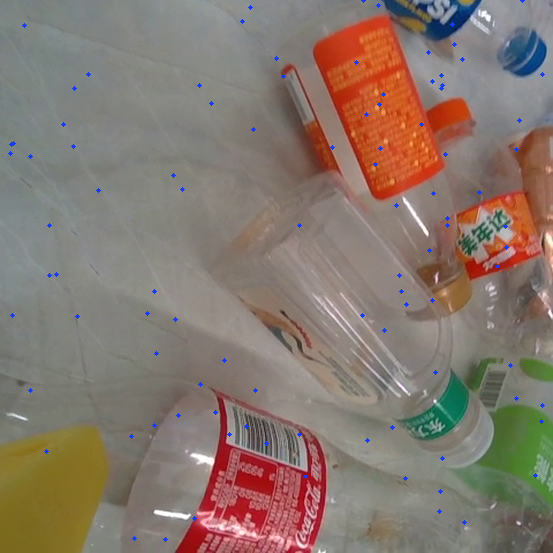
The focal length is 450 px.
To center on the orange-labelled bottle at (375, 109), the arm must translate right.
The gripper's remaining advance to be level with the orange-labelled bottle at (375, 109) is 145 millimetres.
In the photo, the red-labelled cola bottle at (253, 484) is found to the left of the gripper.
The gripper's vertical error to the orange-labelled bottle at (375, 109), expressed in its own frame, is 51 millimetres up.
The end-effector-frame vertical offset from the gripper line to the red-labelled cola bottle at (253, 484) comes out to 46 millimetres down.
